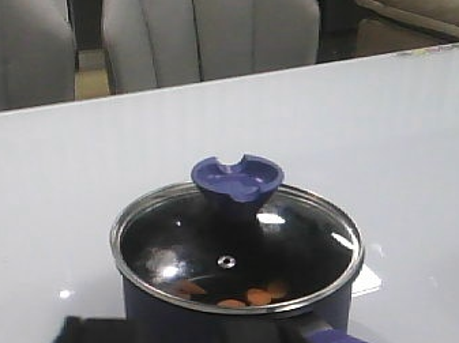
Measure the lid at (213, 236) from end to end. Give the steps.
True size ≈ 16.8 cm
Edge pixels: (112, 242), (355, 228)
Size in the image = sqrt((355 - 112)^2 + (242 - 228)^2) = 243 px
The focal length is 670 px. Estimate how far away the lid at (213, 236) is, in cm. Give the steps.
Distance from the camera = focal length * true size / size in the image = 670 * 16.8 / 243 = 46.3 cm
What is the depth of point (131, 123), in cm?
87.9
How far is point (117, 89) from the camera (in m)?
1.303
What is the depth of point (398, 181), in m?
0.717
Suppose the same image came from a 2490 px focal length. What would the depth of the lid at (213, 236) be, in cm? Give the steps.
Distance from the camera = focal length * true size / size in the image = 2490 * 16.8 / 243 = 172.1 cm
